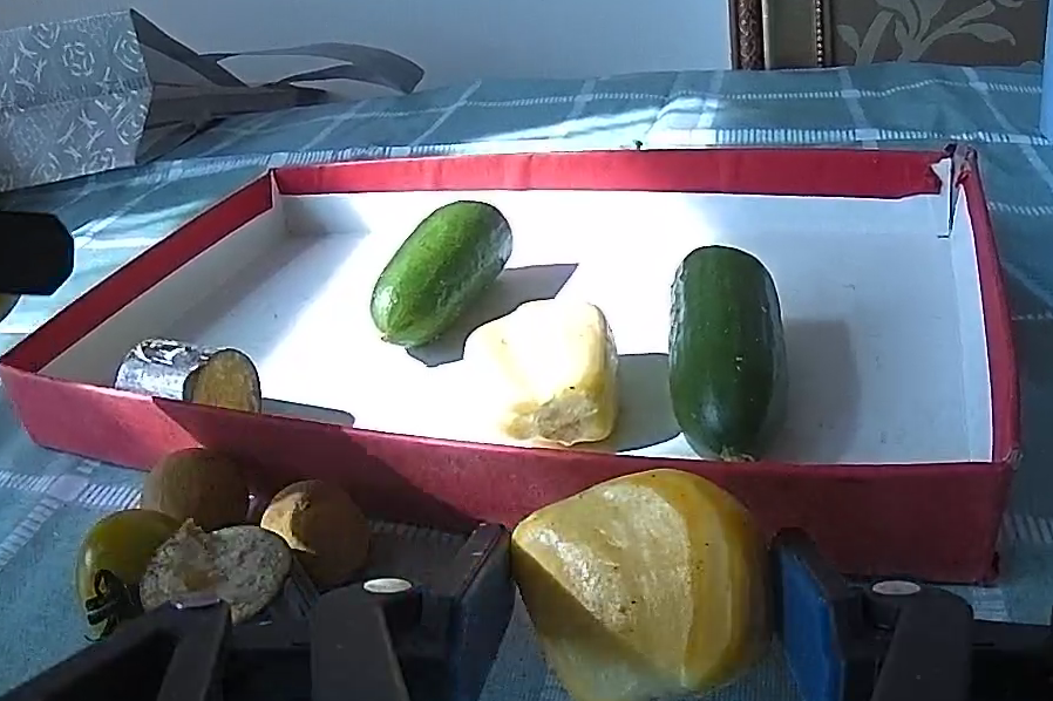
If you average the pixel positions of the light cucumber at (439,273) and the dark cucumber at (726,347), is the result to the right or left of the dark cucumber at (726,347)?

left

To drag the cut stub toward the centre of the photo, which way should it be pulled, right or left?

right

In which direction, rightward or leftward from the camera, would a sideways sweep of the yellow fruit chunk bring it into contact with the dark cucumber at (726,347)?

rightward

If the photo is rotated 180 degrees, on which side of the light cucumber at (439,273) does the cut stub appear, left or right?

right

